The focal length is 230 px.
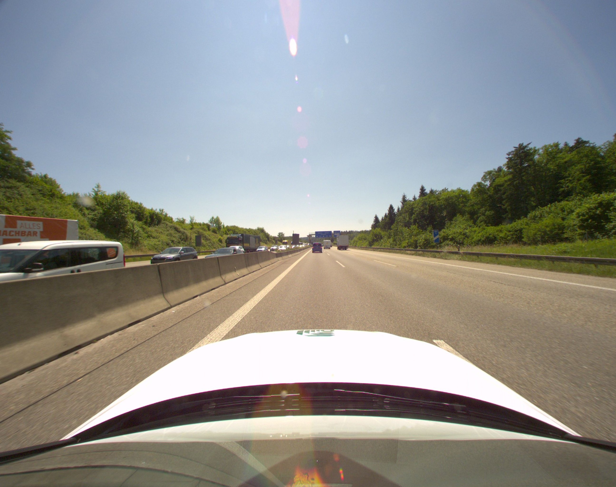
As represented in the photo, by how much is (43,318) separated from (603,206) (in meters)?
35.4

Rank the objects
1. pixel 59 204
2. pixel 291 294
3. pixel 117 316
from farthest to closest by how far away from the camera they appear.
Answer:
pixel 59 204
pixel 291 294
pixel 117 316

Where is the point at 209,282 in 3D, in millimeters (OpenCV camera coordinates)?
(-3678, 1417, 8273)

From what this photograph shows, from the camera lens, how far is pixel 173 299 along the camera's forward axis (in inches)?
240

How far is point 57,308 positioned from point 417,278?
1087 cm

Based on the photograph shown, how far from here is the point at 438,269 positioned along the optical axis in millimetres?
13254

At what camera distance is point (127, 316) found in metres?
4.57

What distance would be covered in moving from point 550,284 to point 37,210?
39653 millimetres

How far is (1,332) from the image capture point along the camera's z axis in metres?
2.84

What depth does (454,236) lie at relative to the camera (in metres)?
41.7

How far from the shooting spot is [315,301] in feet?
20.3

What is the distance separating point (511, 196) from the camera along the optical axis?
57636 millimetres

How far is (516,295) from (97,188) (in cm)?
4963

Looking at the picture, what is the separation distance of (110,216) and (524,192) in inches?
3238

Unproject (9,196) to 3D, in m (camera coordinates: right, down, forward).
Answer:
(-29.94, -4.49, 22.76)

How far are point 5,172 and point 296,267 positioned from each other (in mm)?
35369

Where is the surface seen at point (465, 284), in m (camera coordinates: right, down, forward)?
(5.59, 1.54, 8.42)

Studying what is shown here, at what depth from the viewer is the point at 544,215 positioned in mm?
30187

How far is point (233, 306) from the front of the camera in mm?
5860

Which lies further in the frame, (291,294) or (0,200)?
(0,200)

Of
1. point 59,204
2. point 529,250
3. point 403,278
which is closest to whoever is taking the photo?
point 403,278

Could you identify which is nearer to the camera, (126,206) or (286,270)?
(286,270)

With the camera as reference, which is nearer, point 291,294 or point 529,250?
point 291,294
